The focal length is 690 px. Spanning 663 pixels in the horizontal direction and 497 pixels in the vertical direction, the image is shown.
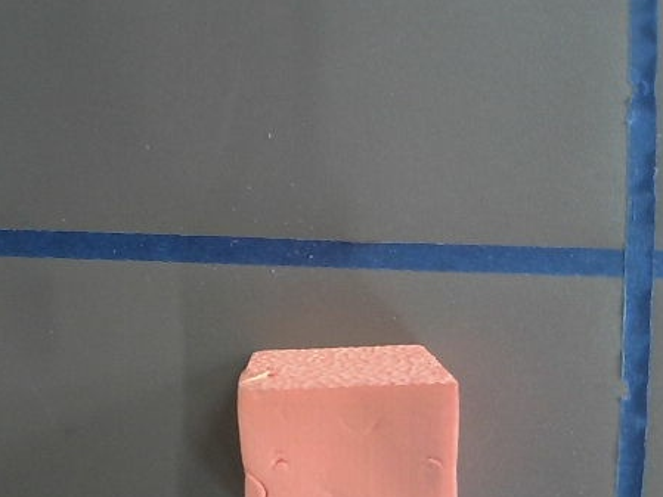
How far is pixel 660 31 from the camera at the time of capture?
24.6 centimetres

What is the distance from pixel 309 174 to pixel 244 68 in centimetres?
4.4

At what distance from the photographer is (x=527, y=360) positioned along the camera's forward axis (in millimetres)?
246

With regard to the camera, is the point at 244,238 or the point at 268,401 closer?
the point at 268,401

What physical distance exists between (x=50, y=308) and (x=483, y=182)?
0.16 metres

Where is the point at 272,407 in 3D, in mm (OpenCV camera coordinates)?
(-16, 43, 182)

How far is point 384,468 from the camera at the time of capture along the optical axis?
0.18m

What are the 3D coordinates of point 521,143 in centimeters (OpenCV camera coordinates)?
(6.6, -3.7, 24.5)

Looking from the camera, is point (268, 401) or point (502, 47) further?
point (502, 47)

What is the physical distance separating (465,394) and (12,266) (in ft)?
0.55

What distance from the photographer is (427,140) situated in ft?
0.80

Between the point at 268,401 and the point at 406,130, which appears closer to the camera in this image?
the point at 268,401

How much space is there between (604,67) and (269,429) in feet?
0.56

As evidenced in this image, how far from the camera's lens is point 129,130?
240 millimetres

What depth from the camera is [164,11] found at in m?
0.24

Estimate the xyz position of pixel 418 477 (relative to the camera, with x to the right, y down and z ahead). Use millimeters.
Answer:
(23, 60, 183)

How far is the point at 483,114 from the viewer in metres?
0.24

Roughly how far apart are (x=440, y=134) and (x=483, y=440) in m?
0.11

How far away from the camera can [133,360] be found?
9.49 inches

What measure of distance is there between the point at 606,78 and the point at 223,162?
13.6 cm

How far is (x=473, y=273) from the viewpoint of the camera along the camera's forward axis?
0.804ft
